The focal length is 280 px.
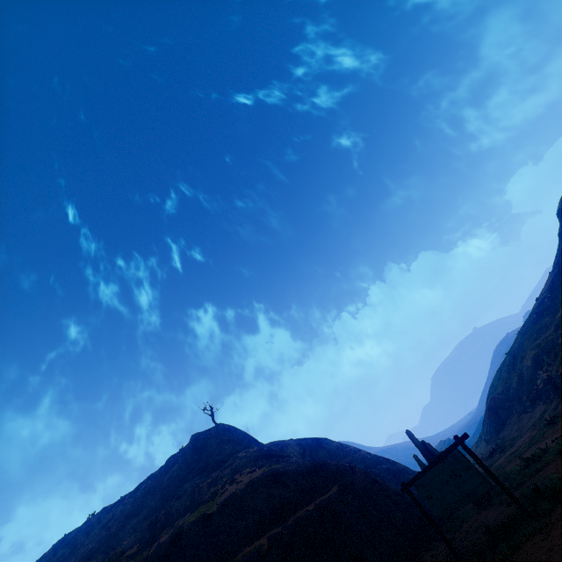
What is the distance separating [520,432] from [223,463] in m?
29.2

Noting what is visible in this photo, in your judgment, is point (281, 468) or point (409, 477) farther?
point (409, 477)

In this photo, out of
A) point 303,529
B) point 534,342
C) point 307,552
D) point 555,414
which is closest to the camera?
point 307,552

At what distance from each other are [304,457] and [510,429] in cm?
2124

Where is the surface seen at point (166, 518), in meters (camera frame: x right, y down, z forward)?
(-9.01, 18.68, 22.09)

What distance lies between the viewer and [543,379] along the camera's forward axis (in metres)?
25.5

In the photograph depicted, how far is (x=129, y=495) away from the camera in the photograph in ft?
122

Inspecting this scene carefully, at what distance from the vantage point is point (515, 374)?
3484 centimetres

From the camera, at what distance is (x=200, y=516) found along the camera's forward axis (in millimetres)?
15758

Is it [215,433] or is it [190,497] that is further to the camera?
[215,433]

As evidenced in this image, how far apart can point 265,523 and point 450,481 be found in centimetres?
959

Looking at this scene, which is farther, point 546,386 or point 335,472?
point 546,386

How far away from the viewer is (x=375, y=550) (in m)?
11.2

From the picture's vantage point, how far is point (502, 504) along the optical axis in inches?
403

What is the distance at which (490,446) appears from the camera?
3219 cm

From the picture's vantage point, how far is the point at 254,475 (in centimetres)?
1906

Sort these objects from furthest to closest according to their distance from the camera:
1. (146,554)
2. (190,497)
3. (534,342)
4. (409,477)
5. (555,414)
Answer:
(534,342), (409,477), (190,497), (555,414), (146,554)

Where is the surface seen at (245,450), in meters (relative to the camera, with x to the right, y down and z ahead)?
(-4.20, 19.98, 33.22)

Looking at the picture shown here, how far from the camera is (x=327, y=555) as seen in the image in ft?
34.1

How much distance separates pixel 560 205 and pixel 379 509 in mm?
49868

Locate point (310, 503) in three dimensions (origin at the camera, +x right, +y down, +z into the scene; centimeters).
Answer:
(150, 1139, 1438)

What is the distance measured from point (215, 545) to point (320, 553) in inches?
233

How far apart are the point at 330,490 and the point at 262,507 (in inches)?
144
